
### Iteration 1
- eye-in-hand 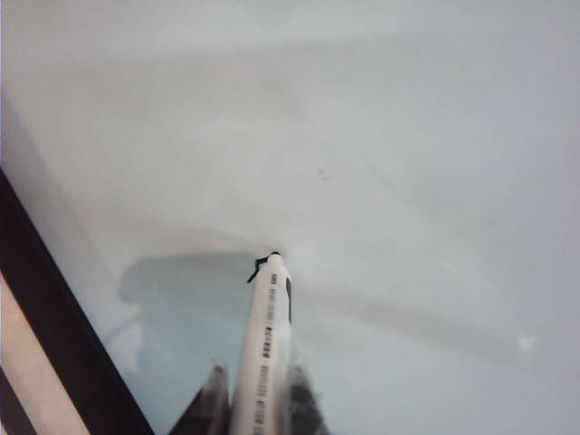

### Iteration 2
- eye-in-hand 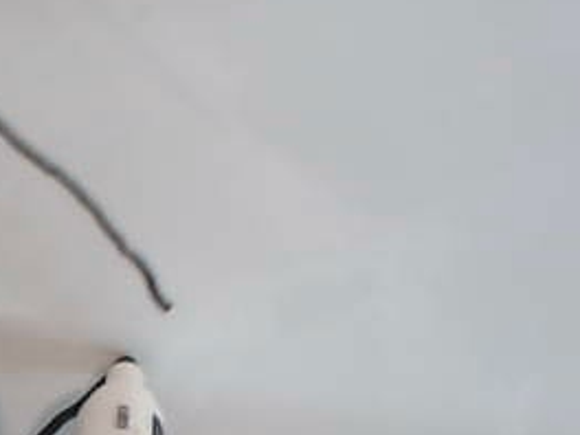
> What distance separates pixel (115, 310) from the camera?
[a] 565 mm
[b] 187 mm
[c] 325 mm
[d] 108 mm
b
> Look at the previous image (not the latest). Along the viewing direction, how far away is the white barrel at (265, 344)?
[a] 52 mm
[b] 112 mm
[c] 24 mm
b
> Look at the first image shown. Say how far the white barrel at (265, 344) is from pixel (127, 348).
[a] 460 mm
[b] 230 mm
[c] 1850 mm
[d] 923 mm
b
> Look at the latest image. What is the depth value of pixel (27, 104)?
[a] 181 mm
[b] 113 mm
a
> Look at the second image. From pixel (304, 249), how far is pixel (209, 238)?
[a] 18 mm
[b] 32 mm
a
